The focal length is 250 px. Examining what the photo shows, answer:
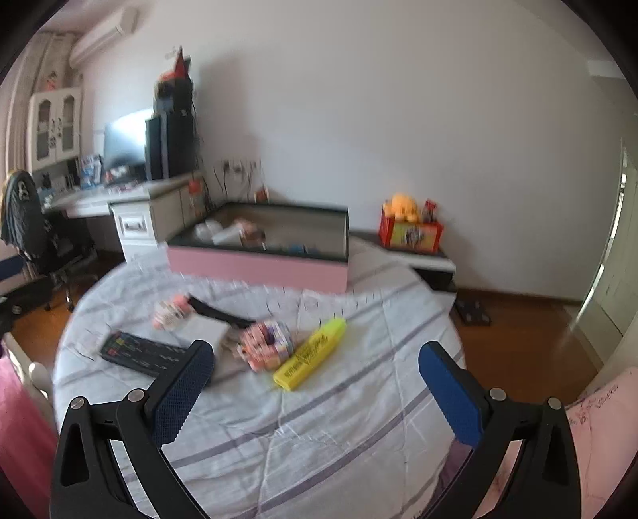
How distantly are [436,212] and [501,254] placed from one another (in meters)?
0.68

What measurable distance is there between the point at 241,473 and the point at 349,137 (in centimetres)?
141.8

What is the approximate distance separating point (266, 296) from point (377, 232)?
125.0 cm

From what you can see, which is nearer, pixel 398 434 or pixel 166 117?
pixel 398 434

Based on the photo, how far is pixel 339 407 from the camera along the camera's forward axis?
18.9 centimetres

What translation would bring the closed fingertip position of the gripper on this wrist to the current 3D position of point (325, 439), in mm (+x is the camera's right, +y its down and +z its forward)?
(7, 94, 33)

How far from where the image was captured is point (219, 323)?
9.75 inches

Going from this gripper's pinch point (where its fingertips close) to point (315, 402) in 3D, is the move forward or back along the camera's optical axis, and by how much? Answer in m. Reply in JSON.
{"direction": "forward", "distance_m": 0.065}

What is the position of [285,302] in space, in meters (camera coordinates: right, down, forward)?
(-0.037, 0.037, 0.318)

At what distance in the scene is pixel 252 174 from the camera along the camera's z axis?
53.01 inches

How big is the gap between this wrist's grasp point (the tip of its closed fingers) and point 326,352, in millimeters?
116

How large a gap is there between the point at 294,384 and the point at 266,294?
15.1 cm

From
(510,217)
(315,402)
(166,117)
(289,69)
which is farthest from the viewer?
(510,217)

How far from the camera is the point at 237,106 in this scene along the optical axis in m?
1.14

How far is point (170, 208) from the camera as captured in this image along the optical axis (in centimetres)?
106.9

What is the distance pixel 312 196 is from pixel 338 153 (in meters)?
0.29

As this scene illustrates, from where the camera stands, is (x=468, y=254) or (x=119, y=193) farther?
(x=468, y=254)

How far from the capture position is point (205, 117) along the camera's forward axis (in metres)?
1.17

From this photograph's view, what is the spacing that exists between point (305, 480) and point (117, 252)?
2456 millimetres

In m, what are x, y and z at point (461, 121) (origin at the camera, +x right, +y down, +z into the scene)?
(0.867, -0.894, 1.054)

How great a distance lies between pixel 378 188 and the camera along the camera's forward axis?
4.370 feet

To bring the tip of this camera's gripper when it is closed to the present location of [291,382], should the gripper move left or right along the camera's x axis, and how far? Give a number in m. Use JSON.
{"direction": "left", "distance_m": 0.021}

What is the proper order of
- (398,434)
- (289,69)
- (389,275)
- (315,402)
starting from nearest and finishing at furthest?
(398,434) < (315,402) < (389,275) < (289,69)

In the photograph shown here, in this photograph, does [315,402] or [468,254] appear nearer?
[315,402]

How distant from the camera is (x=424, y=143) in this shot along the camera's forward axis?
1163 mm

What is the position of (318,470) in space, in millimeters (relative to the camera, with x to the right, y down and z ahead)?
(3, 144, 138)

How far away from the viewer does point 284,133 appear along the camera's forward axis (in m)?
1.22
